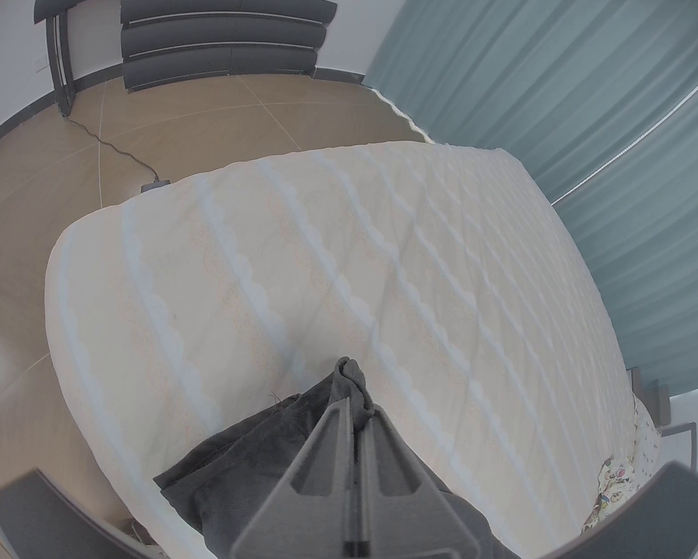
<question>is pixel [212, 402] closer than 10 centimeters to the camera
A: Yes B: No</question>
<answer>B: No</answer>
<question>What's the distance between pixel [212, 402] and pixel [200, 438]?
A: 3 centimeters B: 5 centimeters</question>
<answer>A: 3 centimeters</answer>
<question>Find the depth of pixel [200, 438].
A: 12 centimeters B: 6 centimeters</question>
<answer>A: 12 centimeters</answer>
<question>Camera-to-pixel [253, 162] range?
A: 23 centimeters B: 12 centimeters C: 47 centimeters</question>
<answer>A: 23 centimeters</answer>
